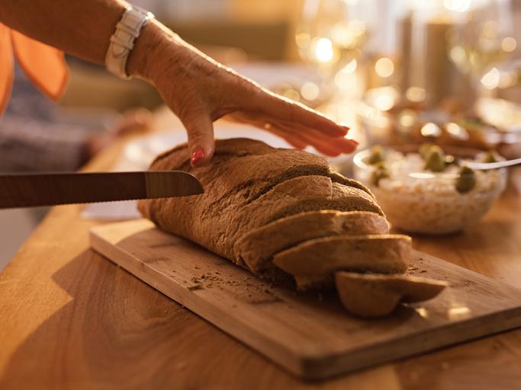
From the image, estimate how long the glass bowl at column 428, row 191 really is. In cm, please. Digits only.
13.5
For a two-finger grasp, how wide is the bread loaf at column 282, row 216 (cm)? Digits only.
10.6
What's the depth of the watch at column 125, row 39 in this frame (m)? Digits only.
1.018
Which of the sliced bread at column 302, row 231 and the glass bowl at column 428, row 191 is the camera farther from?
glass bowl
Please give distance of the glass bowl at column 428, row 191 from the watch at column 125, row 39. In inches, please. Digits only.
12.5
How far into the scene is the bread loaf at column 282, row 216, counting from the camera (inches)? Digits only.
35.2
